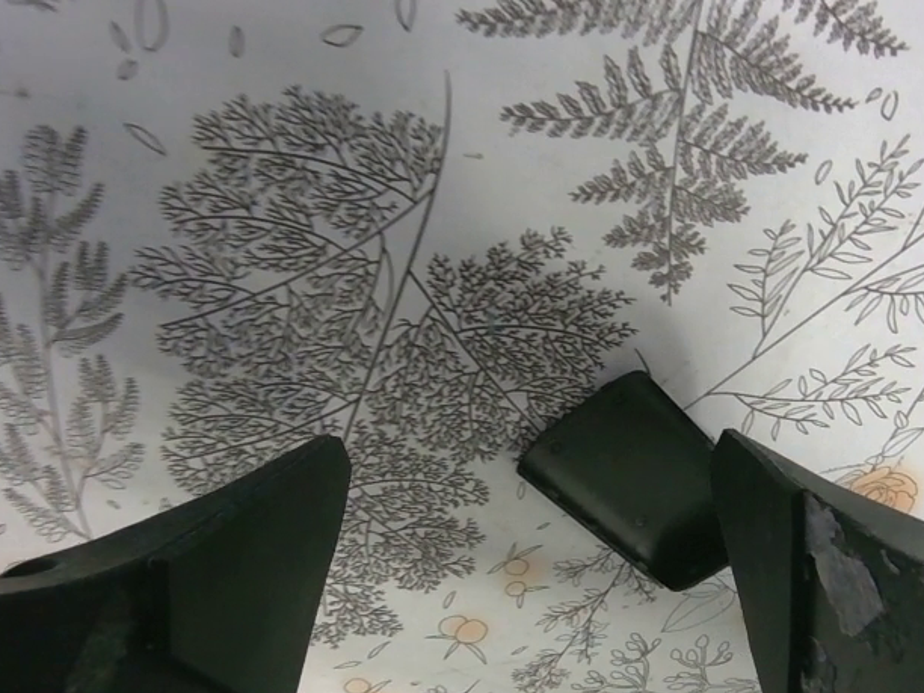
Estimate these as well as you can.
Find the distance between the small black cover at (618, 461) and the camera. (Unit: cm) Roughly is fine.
around 16 centimetres
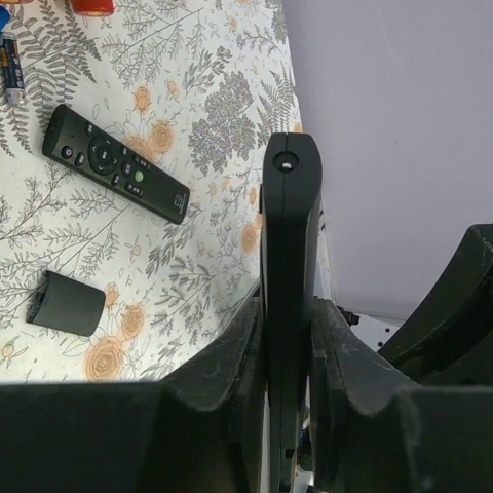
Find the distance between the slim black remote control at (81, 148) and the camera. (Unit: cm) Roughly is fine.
around 32 centimetres
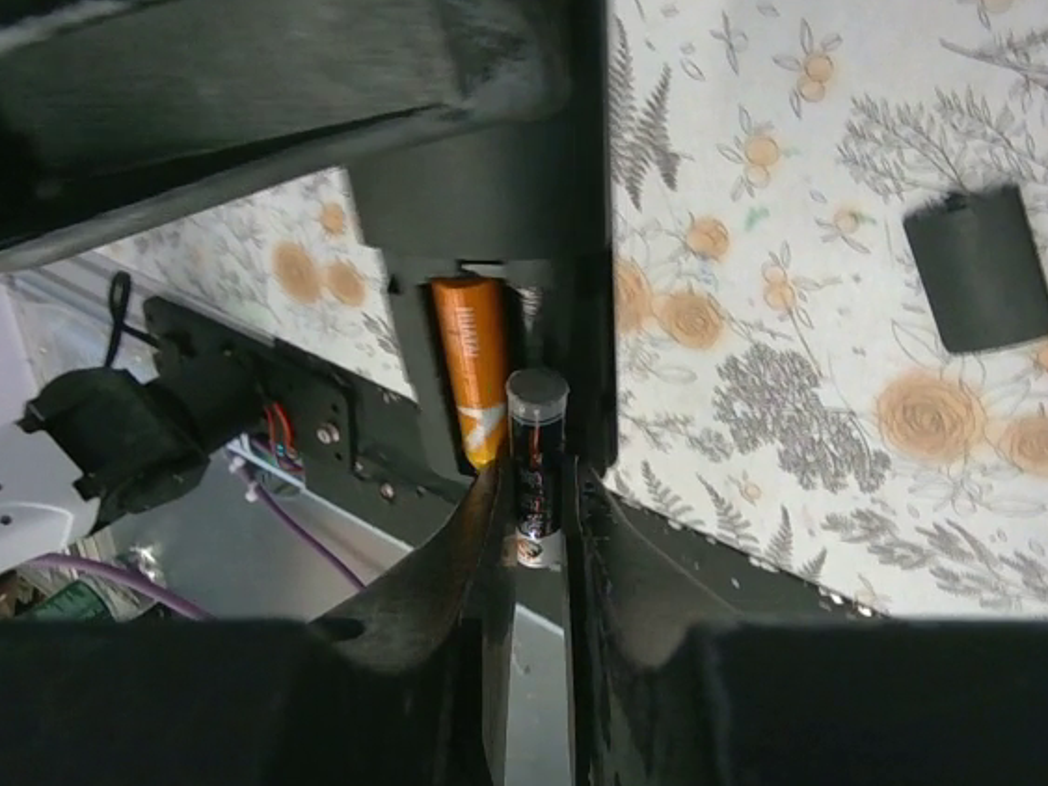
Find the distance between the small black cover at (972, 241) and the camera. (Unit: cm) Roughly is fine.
around 28 centimetres
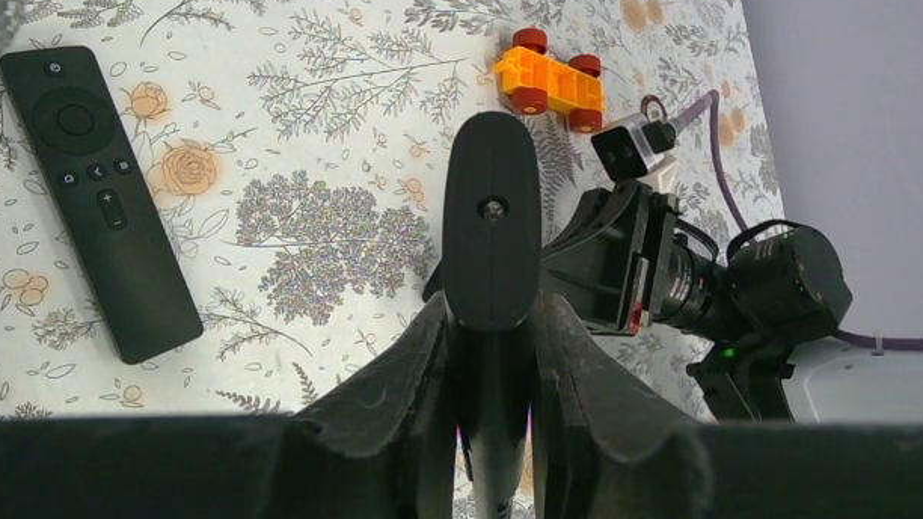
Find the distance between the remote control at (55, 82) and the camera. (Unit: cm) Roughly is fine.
around 29 centimetres
